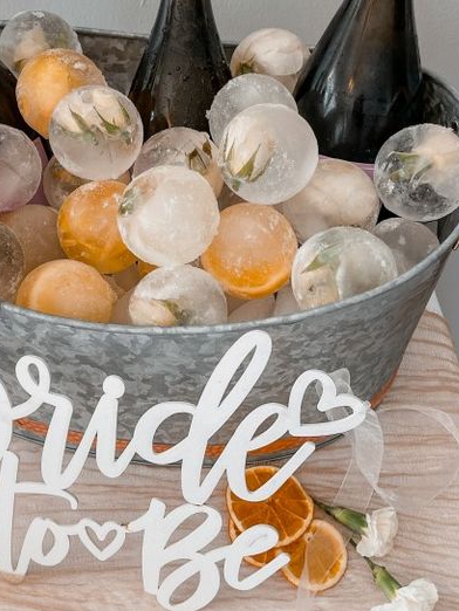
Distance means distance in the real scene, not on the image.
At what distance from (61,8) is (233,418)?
0.40 m

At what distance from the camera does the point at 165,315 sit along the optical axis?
407 mm

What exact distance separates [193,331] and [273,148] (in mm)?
113

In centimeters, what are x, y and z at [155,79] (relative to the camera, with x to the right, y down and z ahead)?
(-6, -17, 57)

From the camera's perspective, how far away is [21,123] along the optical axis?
1.94 ft

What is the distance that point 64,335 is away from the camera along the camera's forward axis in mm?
385

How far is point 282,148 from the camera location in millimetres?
418

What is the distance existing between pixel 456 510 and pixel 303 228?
0.20 metres

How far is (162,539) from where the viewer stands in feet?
1.33

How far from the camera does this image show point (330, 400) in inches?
15.0

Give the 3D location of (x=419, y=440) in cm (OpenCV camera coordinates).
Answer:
(13, 9, 54)

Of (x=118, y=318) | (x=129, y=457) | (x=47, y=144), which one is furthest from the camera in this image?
(x=47, y=144)

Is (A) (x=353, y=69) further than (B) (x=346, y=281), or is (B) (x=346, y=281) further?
(A) (x=353, y=69)

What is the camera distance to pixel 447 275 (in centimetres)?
95

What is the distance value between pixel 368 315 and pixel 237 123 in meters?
0.13

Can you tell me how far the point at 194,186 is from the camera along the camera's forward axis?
40cm

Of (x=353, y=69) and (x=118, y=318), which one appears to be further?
(x=353, y=69)

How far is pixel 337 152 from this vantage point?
60 centimetres

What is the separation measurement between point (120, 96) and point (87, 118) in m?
0.02

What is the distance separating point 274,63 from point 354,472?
28 centimetres

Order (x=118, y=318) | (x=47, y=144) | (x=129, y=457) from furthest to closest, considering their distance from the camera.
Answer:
(x=47, y=144), (x=118, y=318), (x=129, y=457)

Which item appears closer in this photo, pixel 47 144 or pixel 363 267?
pixel 363 267

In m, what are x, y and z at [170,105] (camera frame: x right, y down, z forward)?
(-0.04, -0.15, 0.57)
